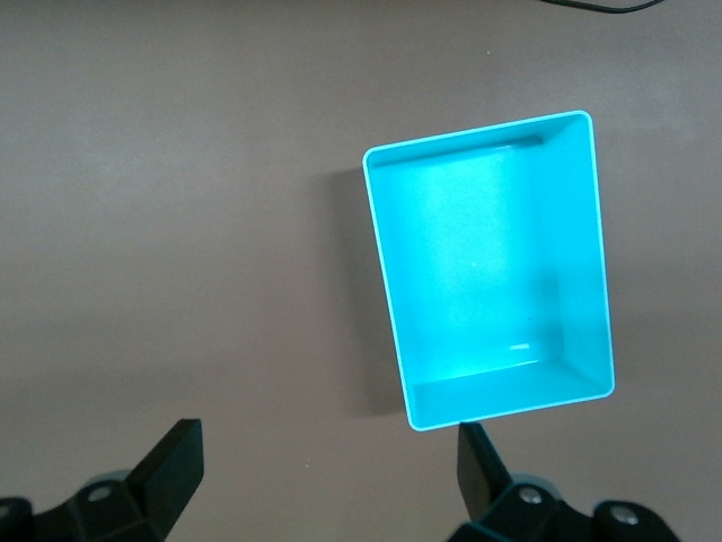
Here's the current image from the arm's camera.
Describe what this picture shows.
An empty bright blue plastic bin sits on a plain grey-brown surface, with two black gripper fingers at the bottom and a bit of black cable at the top right.
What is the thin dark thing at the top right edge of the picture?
Part of a black cable
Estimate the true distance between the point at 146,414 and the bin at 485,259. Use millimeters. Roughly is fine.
About 509 mm apart.
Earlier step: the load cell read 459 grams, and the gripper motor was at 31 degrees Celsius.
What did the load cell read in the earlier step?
The load cell read 459 grams.
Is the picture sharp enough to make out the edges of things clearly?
Yes, the edges are clear and the picture is in focus.
